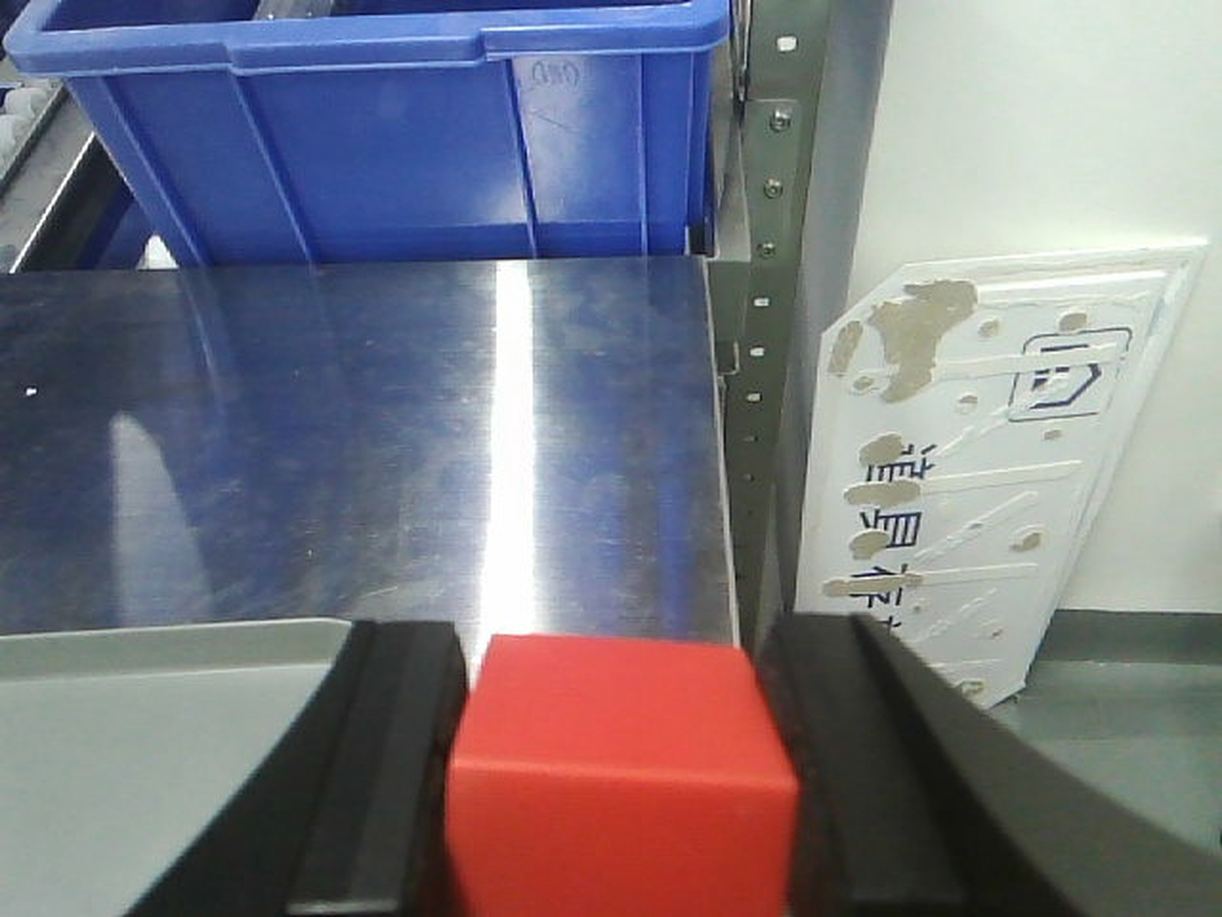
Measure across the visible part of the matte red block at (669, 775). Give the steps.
True size ≈ 3.2 cm
Endpoints: (447, 775), (797, 775)
Size in the image = 797 − 447 = 350 px
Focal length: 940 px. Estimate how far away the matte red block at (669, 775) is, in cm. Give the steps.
Distance from the camera = focal length × true size / size in the image = 940 × 3.2 / 350 = 8.6 cm
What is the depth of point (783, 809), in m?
0.088
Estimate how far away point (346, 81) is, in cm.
48.2
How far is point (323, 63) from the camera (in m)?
0.459
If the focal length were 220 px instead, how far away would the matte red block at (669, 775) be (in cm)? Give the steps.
Distance from the camera = focal length × true size / size in the image = 220 × 3.2 / 350 = 2.0 cm
